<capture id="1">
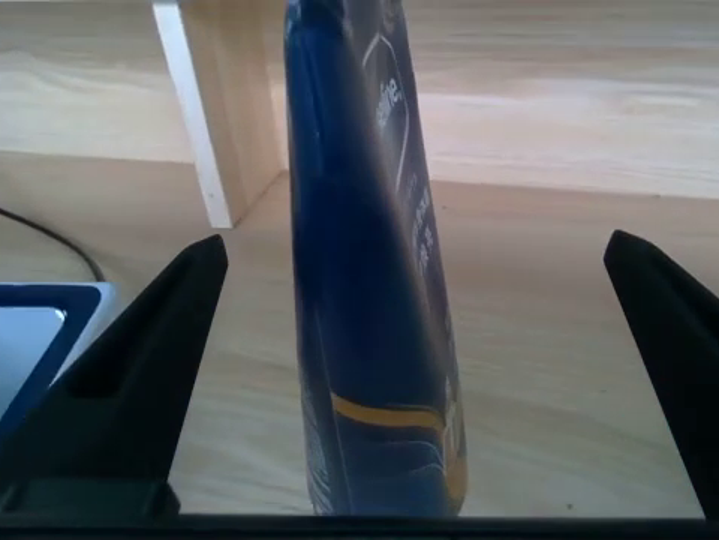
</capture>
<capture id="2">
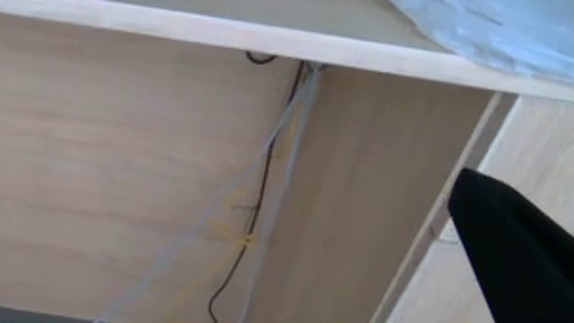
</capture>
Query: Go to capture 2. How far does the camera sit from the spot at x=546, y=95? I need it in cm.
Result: 46.2 cm.
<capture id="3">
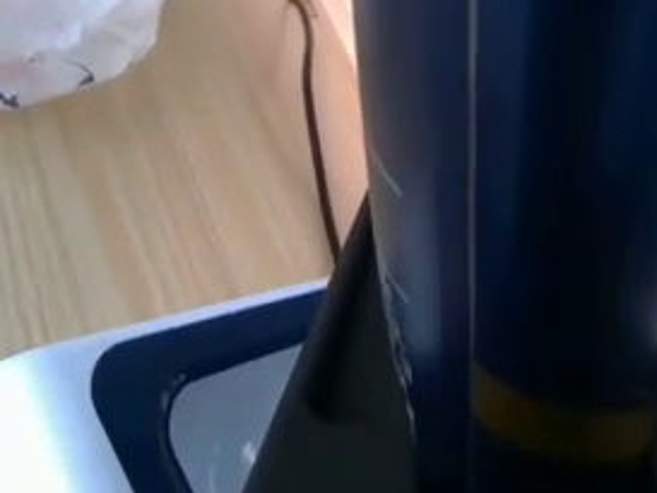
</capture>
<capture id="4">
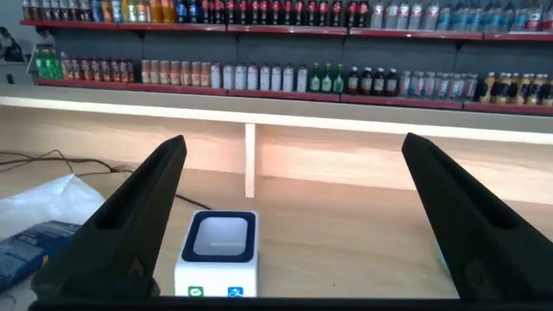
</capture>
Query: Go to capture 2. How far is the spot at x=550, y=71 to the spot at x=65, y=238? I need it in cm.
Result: 97.2 cm.
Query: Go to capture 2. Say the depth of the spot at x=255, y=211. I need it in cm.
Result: 114.3 cm.
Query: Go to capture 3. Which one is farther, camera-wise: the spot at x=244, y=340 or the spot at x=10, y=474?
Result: The spot at x=244, y=340.
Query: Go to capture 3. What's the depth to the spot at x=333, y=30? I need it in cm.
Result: 52.5 cm.
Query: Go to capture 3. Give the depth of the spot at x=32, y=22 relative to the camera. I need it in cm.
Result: 23.3 cm.
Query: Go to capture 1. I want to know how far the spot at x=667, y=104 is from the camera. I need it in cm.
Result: 34.6 cm.
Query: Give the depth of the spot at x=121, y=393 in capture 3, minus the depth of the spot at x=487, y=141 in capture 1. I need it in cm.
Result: -24.0 cm.
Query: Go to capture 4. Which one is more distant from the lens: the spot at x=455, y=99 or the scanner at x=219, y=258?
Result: The spot at x=455, y=99.
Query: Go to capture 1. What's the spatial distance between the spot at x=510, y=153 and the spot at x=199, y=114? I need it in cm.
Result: 24.0 cm.
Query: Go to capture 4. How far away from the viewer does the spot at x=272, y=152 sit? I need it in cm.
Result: 64.8 cm.
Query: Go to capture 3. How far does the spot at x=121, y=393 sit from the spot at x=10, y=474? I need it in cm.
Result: 2.2 cm.
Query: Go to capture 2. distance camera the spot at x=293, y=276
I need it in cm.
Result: 94.9 cm.
